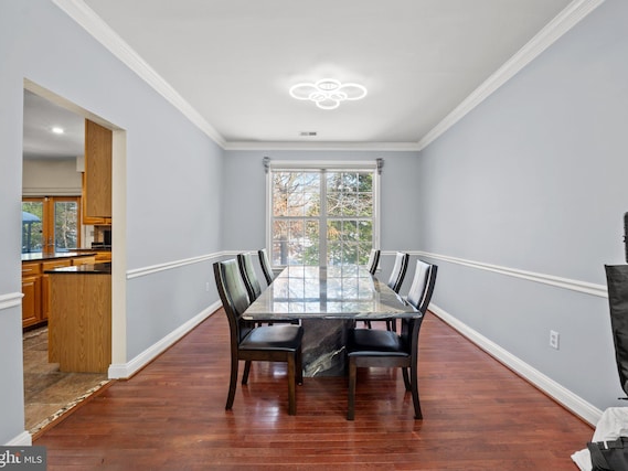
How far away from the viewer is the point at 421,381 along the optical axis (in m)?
2.58

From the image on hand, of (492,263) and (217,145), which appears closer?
(492,263)

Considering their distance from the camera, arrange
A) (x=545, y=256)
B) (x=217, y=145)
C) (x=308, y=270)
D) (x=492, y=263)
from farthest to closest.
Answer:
(x=217, y=145), (x=308, y=270), (x=492, y=263), (x=545, y=256)

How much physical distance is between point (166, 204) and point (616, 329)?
11.2 feet

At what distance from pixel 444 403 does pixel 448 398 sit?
0.08 metres

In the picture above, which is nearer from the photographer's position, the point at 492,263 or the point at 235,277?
the point at 235,277

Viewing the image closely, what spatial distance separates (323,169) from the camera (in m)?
5.49

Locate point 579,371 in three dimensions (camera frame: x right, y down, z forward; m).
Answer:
(1.68, 0.86, 2.07)

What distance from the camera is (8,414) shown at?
170 cm

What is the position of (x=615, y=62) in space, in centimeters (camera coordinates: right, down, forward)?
(168, -97, 182)

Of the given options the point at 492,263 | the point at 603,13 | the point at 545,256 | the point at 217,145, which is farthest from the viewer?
the point at 217,145

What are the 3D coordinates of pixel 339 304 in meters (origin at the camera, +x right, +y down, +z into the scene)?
(0.16, 0.43, 2.05)

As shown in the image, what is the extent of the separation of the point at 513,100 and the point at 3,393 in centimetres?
391

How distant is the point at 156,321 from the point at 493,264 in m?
3.22

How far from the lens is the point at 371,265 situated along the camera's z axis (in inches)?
163

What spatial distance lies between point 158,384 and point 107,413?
16.8 inches

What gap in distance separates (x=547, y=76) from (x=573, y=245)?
1.24 m

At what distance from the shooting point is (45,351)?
128 inches

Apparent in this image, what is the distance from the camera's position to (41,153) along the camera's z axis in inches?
230

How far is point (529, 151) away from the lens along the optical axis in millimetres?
2581

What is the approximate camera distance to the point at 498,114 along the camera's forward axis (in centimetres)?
305

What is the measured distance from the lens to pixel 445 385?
8.19ft

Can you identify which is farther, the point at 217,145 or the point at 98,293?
the point at 217,145
